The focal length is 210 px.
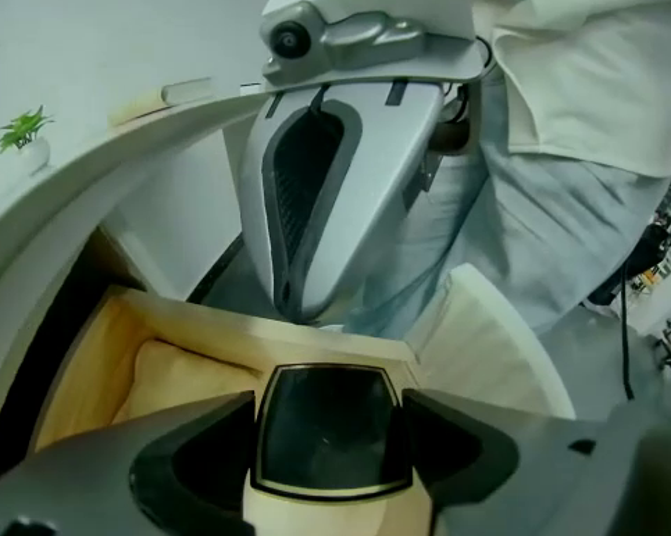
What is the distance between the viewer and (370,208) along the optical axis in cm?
6.8

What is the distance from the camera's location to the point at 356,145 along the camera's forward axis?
72 mm

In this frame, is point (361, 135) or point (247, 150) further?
point (247, 150)

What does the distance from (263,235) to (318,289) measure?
1.35 inches

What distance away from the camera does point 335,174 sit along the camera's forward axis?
0.242 feet

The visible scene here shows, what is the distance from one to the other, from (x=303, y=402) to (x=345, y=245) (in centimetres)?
7.7

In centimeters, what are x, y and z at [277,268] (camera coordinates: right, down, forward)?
(-2.3, 0.0, 8.0)

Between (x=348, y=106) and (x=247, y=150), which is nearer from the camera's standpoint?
(x=348, y=106)

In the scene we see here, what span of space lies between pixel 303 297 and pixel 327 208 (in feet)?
0.11

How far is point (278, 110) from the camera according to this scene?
0.09 metres

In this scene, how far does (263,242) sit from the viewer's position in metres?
0.08

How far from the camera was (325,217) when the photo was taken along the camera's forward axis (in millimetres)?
74

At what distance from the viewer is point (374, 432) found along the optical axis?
0.263 feet

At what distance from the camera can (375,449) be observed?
0.242 ft

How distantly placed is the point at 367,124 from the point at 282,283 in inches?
2.69

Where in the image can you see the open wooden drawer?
(143, 346)

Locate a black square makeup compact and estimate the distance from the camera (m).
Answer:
(325,408), 0.088 m

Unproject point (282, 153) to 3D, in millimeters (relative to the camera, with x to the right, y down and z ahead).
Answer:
(-25, -55, 92)
